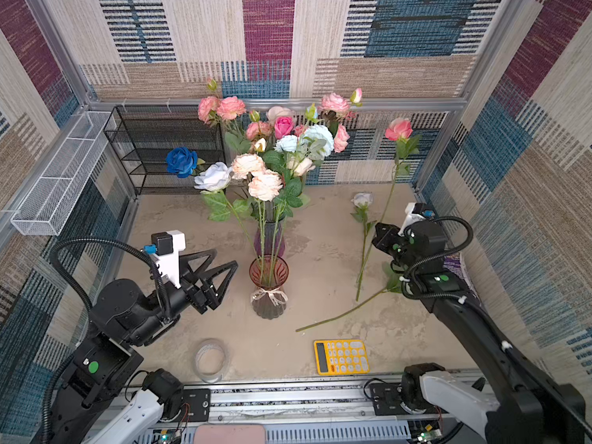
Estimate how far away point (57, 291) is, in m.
0.81
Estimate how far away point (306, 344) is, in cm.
83.7
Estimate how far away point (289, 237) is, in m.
1.08
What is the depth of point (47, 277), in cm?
77.1
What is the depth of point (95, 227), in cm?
99.5
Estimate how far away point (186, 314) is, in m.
0.89
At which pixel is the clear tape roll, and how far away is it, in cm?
(207, 344), 80.1 cm
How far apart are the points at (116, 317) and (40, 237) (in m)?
0.52
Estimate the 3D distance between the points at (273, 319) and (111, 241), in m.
0.59
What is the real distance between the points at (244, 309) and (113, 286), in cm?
53.3
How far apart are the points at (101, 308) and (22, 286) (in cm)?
45.0
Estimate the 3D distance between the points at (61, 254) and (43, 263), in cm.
6.7
